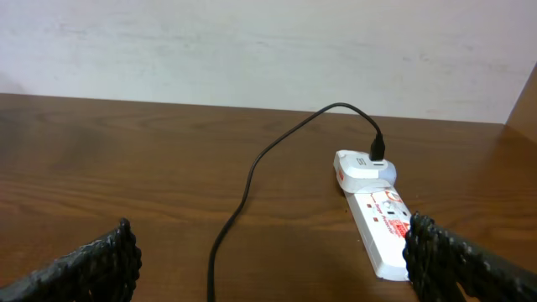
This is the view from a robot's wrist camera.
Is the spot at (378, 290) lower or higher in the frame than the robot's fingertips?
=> lower
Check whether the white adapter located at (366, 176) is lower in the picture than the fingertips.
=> no
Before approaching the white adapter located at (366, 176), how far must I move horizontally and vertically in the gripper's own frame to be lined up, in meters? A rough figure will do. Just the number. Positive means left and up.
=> [-0.12, -0.10]
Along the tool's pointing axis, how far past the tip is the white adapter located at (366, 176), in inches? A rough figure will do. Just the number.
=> 8
